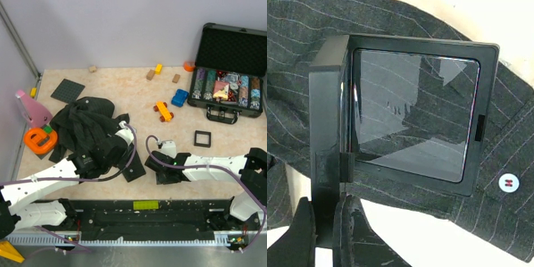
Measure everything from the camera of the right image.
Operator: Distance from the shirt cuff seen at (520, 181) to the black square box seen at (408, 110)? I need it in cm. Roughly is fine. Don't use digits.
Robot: ten centimetres
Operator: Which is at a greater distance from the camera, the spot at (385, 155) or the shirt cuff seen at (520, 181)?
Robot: the shirt cuff seen at (520, 181)
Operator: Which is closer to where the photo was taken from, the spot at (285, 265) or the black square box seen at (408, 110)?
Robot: the spot at (285, 265)
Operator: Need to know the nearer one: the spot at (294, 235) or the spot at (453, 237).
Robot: the spot at (294, 235)
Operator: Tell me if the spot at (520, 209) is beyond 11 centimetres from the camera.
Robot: yes
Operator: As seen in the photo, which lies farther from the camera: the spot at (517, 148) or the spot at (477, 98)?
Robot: the spot at (517, 148)
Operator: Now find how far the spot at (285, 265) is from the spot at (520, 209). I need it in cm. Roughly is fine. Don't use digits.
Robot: nineteen centimetres
